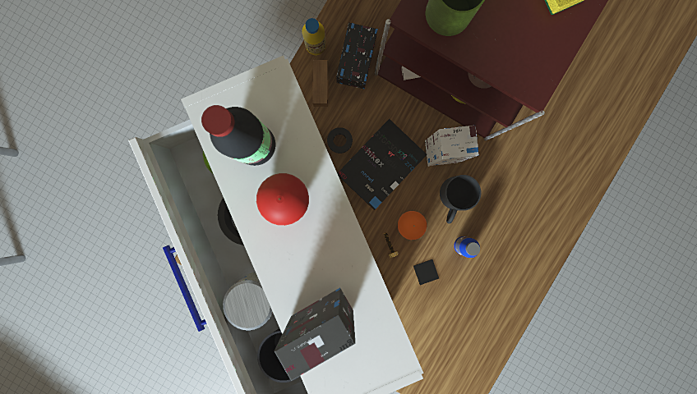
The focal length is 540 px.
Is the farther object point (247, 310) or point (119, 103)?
point (119, 103)

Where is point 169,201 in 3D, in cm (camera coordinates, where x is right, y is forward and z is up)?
(-26.8, 81.2, -0.7)

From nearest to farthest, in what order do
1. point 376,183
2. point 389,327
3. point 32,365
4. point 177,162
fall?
point 389,327 < point 177,162 < point 376,183 < point 32,365

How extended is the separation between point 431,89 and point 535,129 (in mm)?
275

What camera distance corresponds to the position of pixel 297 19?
1962 mm

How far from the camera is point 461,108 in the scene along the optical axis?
51.86 inches

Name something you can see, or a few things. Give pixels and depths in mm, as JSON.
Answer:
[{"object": "box", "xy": [356, 55], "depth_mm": 1266}, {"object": "bottle", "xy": [467, 246], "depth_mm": 1223}]

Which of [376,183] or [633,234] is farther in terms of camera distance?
[633,234]

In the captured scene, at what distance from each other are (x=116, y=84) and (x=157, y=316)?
0.848 m

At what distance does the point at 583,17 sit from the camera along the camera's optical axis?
950 mm

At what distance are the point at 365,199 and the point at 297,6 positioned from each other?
0.984m

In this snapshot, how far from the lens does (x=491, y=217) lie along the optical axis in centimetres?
133.0

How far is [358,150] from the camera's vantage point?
1.307 metres

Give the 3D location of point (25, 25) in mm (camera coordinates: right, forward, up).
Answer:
(-1164, 1957, 621)

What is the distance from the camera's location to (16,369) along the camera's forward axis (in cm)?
194.2

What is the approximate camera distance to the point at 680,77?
1.967 metres

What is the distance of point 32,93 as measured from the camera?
1954 mm

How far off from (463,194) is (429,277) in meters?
0.217
